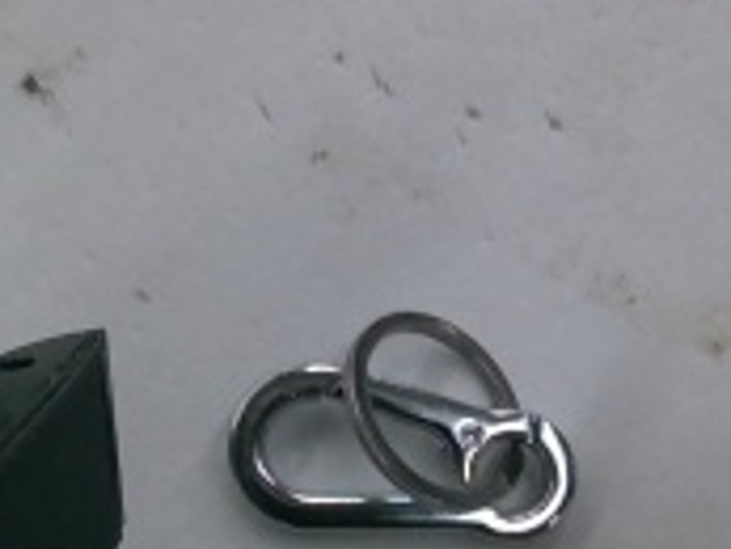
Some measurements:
the depth at the spot at pixel (390, 166)?
[A] 15.4 centimeters
[B] 7.8 centimeters
Answer: [A] 15.4 centimeters
how far away is the small silver clasp at (403, 449) from the camera in this shot
[A] 20.3 centimeters
[B] 47.3 centimeters
[C] 31.0 centimeters
[D] 13.3 centimeters
Answer: [D] 13.3 centimeters
The spot at pixel (390, 166) to the small silver clasp at (403, 449), how far?
[A] 4.8 centimeters
[B] 2.4 centimeters
Answer: [A] 4.8 centimeters
Find the depth of the spot at pixel (90, 82).
[A] 8.6 centimeters
[B] 15.8 centimeters
[C] 4.7 centimeters
[D] 2.6 centimeters
Answer: [B] 15.8 centimeters
Is the spot at pixel (652, 145) less than 20 centimeters away from where the picture was taken?
[A] Yes
[B] No
Answer: [A] Yes
Of the spot at pixel (259, 213) and the spot at pixel (475, 525), which sits deeper in the scene?
[A] the spot at pixel (475, 525)
[B] the spot at pixel (259, 213)
Answer: [B] the spot at pixel (259, 213)
I'd like the distance from the camera to the spot at pixel (373, 301).
[A] 14.4 centimeters
[B] 24.8 centimeters
Answer: [A] 14.4 centimeters
Check whether the distance from the camera to the spot at pixel (644, 483) is below 7 centimeters.
[A] Yes
[B] No
Answer: [B] No
